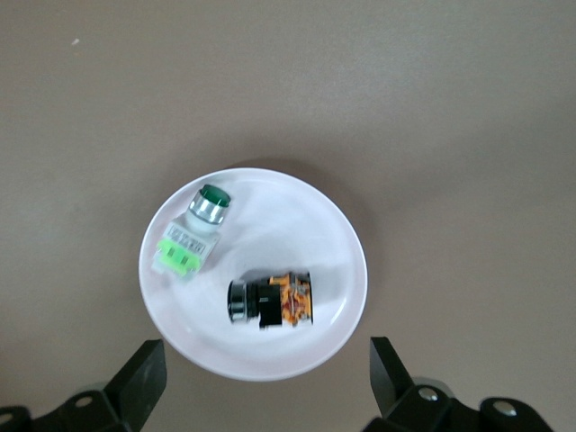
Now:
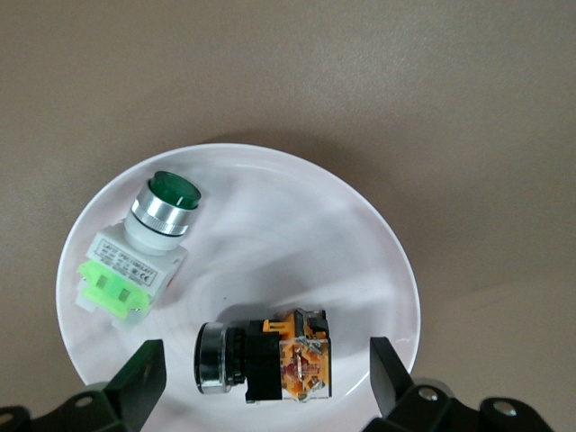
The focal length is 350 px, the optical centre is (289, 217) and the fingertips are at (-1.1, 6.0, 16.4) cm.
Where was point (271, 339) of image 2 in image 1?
[275, 288]
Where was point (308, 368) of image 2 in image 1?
[298, 305]
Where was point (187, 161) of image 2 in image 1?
[222, 177]
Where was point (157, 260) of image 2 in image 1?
[205, 238]
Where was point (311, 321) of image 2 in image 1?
[300, 277]
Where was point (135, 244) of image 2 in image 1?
[192, 228]
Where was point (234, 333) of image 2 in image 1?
[251, 286]
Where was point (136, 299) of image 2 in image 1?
[192, 262]
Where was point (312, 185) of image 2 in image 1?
[301, 194]
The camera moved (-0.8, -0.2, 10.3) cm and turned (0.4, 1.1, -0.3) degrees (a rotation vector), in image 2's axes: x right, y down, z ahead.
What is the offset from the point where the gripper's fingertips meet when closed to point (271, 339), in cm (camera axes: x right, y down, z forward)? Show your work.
Same point in image 1: (275, 288)
Lens distortion: small
With the camera's turn undone = (275, 288) rotated by (-0.4, -1.1, 0.3) degrees = (268, 291)
Shift in y = 291 - 339 = -48 px
Pixels from centre = 291 - 217 = 74 px
Depth = (focal length * move down - pixels from centre * move ahead) / shift = (350 * (-0.2) - 74 * 10.3) / (-48) = (-70 - 762.2) / (-48) = -832.2 / (-48) = 17.3 cm
Right of the camera = (x - centre x) * depth / focal length = (271 - 289) * 17.3 / 350 = -0.9 cm
Down from the camera = (y - centre y) * depth / focal length = (339 - 217) * 17.3 / 350 = 6.0 cm
Offset = (right, down, depth) - fingertips = (-0.9, 6.0, 17.3) - (-1.1, 6.0, 16.4) = (0.2, 0.0, 0.9) cm
If I closed now, would that point be between the fingertips? maybe
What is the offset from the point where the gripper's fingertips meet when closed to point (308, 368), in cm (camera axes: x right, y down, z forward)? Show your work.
Same point in image 1: (298, 305)
Lens distortion: small
With the camera's turn undone = (298, 305) rotated by (-0.4, -1.1, 0.3) degrees = (291, 308)
Shift in y = 308 - 368 = -60 px
Pixels from centre = 308 - 217 = 91 px
Depth = (focal length * move down - pixels from centre * move ahead) / shift = (350 * (-0.2) - 91 * 10.3) / (-60) = (-70 - 937.3) / (-60) = -1007.3 / (-60) = 16.8 cm
Right of the camera = (x - centre x) * depth / focal length = (308 - 289) * 16.8 / 350 = 0.9 cm
Down from the camera = (y - centre y) * depth / focal length = (368 - 217) * 16.8 / 350 = 7.2 cm
Offset = (right, down, depth) - fingertips = (0.9, 7.2, 16.8) - (-1.1, 6.0, 16.4) = (2.0, 1.2, 0.4) cm
If I closed now, would that point be between the fingertips? maybe
